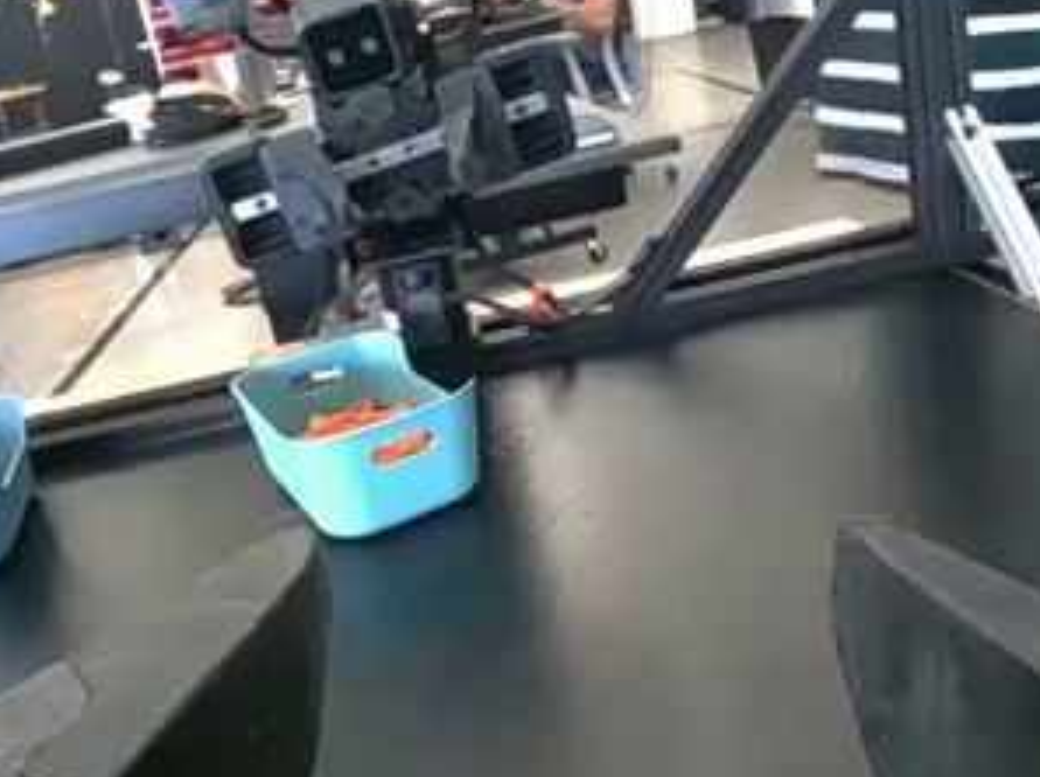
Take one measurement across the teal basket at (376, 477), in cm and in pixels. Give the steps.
Actual size ≈ 10.3 cm
Edge pixels: (271, 468), (470, 389)
Size in pixels = √((470 - 271)² + (468 - 389)²) = 214 px
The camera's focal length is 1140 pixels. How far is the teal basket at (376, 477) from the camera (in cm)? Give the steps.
Distance = focal length · actual size / size in pixels = 1140 · 10.3 / 214 = 54.9 cm
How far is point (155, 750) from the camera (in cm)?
6.5
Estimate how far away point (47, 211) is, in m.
1.042
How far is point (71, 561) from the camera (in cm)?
59.7
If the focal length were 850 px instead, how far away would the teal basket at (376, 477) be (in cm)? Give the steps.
Distance = focal length · actual size / size in pixels = 850 · 10.3 / 214 = 40.9 cm
